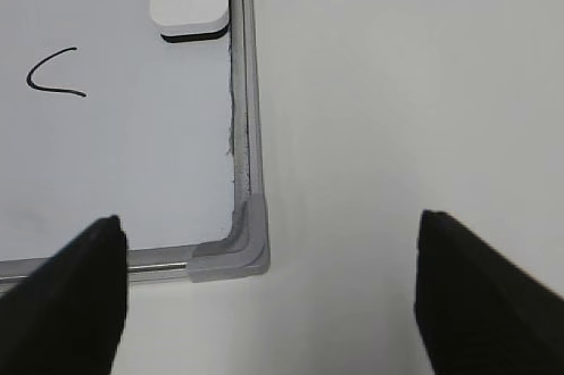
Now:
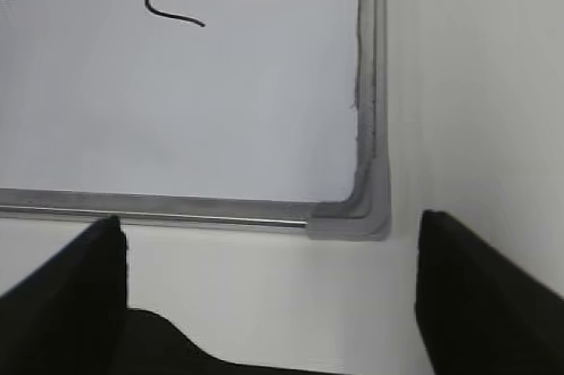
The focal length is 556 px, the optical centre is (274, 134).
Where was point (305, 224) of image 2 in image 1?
[185, 264]
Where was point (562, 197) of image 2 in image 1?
[421, 213]
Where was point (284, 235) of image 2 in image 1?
[167, 282]
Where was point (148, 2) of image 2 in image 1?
[30, 80]
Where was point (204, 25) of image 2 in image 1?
[84, 95]
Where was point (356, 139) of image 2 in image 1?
[233, 182]
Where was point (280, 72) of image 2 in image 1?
[159, 130]
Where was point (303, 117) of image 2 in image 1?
[182, 168]
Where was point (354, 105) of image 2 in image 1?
[229, 151]
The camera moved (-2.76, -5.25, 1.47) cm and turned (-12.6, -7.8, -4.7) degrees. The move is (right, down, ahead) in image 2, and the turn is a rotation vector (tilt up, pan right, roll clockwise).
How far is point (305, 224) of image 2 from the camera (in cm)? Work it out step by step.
Match in image 1: (185, 264)
Lens distortion: small
With the camera's turn undone = (185, 264) rotated by (12.6, 7.8, 4.7) degrees = (258, 134)
Parallax in y = 134 - 224 = -90 px
Pixels from centre = 134 - 134 = 0 px
Depth = (focal length · move down - pixels from centre · move ahead) / parallax = (556 · (-5.25) - 0 · 1.47) / (-90) = (-2919 - 0) / (-90) = -2919 / (-90) = 32.4 cm
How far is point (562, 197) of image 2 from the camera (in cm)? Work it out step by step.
Match in image 1: (421, 213)
Lens distortion: small
With the camera's turn undone = (421, 213) rotated by (12.6, 7.8, 4.7) degrees = (502, 106)
Parallax in y = 106 - 197 = -91 px
Pixels from centre = 106 - 134 = -28 px
Depth = (focal length · move down - pixels from centre · move ahead) / parallax = (556 · (-5.25) - (-28) · 1.47) / (-91) = (-2919 - (-41.16)) / (-91) = -2877.84 / (-91) = 31.6 cm
